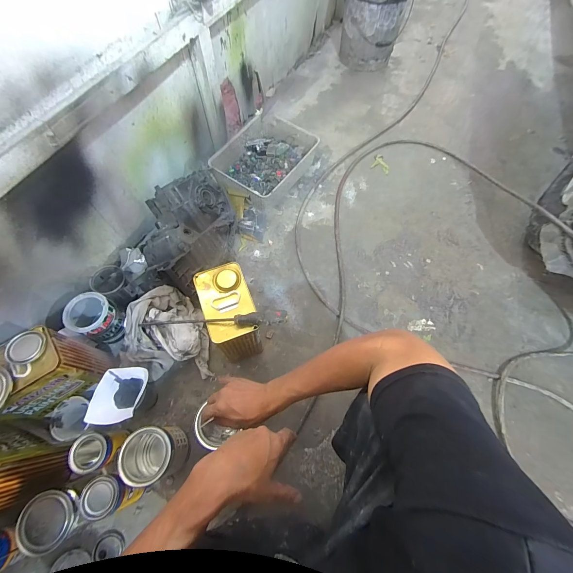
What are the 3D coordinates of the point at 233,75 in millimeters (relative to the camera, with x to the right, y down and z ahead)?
(-202, -803, 1037)

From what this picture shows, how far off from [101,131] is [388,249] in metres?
0.90

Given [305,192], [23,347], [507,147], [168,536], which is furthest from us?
[507,147]

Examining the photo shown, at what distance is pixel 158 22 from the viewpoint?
0.69 meters

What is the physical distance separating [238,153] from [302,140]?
10.04 inches

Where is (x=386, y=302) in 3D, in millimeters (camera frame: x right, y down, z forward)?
(316, 52, 865)

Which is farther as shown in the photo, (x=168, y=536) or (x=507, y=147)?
(x=507, y=147)

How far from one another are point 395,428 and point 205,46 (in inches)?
40.66

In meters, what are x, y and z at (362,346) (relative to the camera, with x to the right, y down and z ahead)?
(0.109, 0.087, 0.391)

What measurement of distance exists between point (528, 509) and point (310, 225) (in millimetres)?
889

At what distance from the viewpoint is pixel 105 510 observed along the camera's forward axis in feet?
1.68

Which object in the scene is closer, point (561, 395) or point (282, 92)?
point (561, 395)

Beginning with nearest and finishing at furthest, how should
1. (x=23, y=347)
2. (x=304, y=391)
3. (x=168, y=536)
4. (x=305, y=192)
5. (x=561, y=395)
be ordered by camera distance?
1. (x=168, y=536)
2. (x=304, y=391)
3. (x=23, y=347)
4. (x=561, y=395)
5. (x=305, y=192)

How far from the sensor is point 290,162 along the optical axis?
1.06 m

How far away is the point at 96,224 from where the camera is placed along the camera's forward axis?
787 mm

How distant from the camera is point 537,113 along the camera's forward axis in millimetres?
1221

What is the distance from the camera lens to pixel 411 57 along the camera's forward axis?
4.742 feet

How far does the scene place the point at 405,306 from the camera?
2.824ft

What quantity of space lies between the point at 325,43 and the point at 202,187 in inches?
51.04

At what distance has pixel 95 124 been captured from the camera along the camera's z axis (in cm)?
66.4

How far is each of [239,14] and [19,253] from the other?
100.8cm

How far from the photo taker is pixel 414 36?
154.0 cm

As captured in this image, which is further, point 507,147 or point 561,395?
point 507,147
